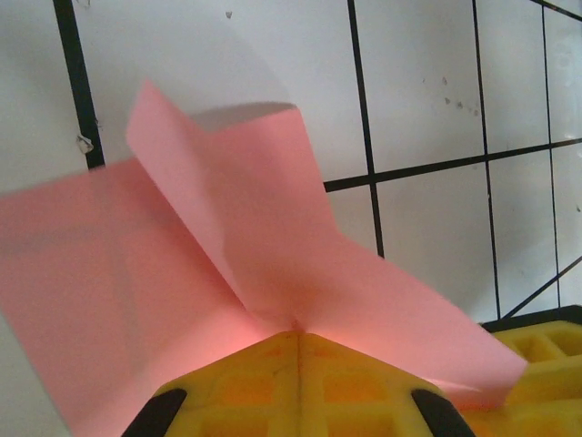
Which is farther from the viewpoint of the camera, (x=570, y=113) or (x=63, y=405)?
(x=570, y=113)

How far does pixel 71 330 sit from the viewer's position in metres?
0.086

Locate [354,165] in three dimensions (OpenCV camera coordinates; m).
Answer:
(0.025, -0.022, 0.142)

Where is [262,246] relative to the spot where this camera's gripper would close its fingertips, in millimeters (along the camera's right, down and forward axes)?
(-9, -27, 10)

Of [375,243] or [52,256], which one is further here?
[375,243]

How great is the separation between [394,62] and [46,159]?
136mm

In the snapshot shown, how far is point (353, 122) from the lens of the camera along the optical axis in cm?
14.1

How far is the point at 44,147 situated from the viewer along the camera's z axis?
0.082 meters

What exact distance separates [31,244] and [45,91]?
3.5 centimetres

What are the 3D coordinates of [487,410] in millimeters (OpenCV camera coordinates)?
(53, 50, 94)

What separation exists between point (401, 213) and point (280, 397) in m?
0.115

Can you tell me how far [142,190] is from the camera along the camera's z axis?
9.5 cm

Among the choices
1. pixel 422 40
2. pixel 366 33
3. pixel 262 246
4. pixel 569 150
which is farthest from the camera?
pixel 569 150

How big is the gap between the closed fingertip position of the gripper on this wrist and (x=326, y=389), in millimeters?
26

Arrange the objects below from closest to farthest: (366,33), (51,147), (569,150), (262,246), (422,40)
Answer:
(51,147), (262,246), (366,33), (422,40), (569,150)

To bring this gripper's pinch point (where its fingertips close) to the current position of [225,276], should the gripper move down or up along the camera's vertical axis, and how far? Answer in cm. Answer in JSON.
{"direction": "up", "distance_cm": 1.8}

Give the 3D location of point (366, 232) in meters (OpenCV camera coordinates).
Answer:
(0.031, 0.005, 0.146)

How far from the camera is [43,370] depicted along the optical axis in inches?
3.24

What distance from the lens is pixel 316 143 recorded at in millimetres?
130

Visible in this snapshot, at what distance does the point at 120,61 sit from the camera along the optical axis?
9.1 cm

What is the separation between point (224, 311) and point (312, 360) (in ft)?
0.138

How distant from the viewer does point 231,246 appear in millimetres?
103

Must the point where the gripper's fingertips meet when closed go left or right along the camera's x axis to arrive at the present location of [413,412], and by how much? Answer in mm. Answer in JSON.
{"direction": "right", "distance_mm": 19}

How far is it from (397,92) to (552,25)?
0.656 feet

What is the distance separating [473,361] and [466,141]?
0.135 metres

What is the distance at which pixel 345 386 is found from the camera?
72 mm
